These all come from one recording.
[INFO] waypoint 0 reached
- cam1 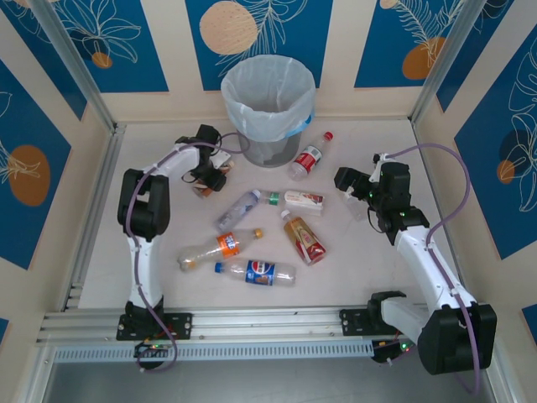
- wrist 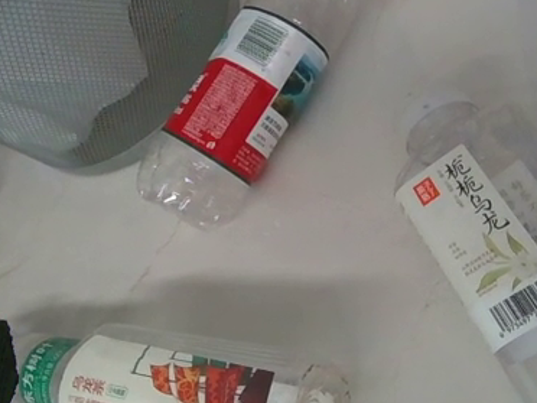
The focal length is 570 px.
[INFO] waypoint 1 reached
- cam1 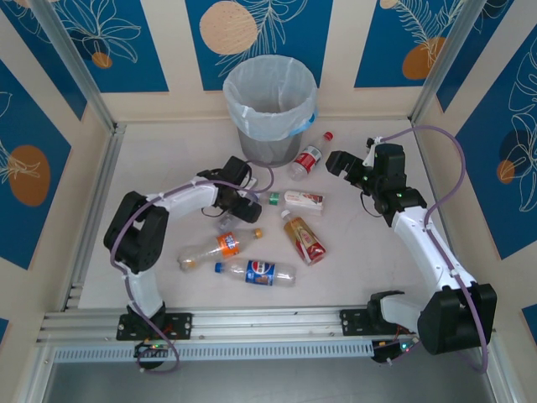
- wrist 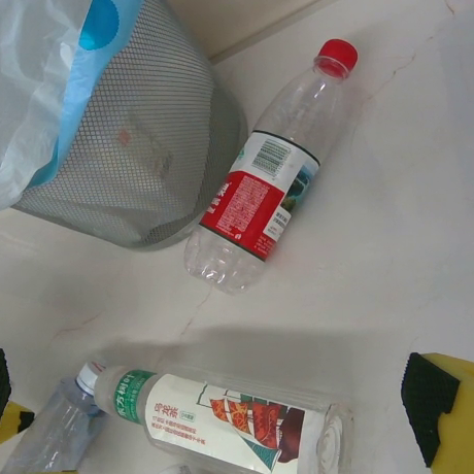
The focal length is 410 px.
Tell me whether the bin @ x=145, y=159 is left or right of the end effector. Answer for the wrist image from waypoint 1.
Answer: left
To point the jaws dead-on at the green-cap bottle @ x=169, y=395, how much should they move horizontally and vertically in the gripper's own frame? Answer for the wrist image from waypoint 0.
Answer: left 0.050 m, then down 0.130 m
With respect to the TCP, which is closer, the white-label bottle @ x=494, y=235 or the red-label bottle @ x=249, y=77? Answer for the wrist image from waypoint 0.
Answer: the white-label bottle
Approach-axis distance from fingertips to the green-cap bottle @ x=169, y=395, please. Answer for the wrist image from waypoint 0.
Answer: 0.099 m
